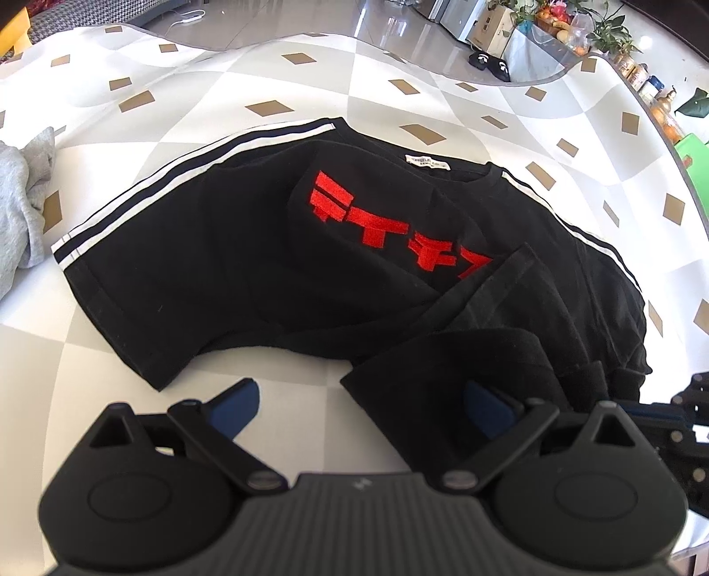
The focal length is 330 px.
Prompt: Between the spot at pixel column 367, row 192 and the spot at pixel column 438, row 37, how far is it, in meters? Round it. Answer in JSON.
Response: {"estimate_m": 2.41}

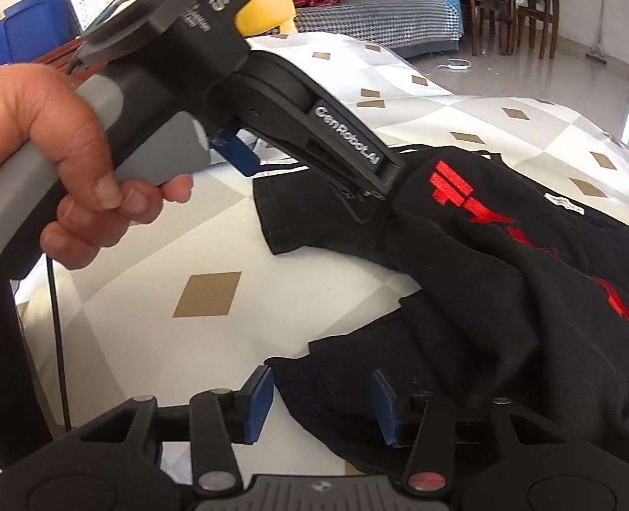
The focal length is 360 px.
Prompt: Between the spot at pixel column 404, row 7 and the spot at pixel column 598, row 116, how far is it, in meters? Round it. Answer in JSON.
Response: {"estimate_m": 1.15}

